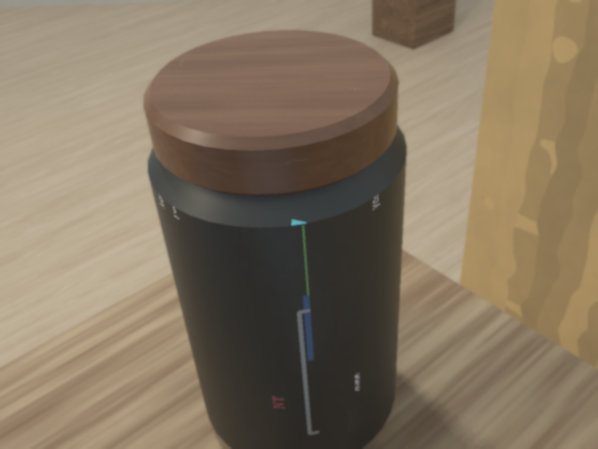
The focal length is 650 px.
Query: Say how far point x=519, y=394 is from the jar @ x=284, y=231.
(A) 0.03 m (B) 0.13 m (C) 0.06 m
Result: (B) 0.13 m
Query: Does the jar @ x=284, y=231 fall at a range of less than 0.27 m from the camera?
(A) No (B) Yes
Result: (B) Yes
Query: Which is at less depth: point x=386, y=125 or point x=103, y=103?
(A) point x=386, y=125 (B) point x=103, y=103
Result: (A) point x=386, y=125
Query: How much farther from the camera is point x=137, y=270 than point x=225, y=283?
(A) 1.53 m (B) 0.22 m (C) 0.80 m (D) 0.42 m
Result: (A) 1.53 m
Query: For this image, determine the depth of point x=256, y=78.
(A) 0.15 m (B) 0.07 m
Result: (A) 0.15 m
